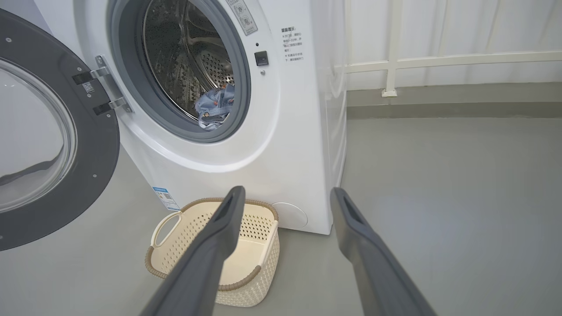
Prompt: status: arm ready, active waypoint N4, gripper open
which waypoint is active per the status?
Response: N4

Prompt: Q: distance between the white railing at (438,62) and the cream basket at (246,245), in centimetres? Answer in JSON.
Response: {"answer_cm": 103.8}

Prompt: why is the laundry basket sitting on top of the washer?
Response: It isn't; the basket is on the floor in front of the washer.

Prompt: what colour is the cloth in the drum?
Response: Light blue

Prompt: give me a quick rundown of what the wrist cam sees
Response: A front-loading washing machine stands with its door swung open and some blue fabric inside the drum. A plastic laundry basket sits on the floor in front of it, between the machine and the gripper. There's a railing along the wall at the back right.

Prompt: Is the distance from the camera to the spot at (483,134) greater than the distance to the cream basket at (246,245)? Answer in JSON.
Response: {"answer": true}

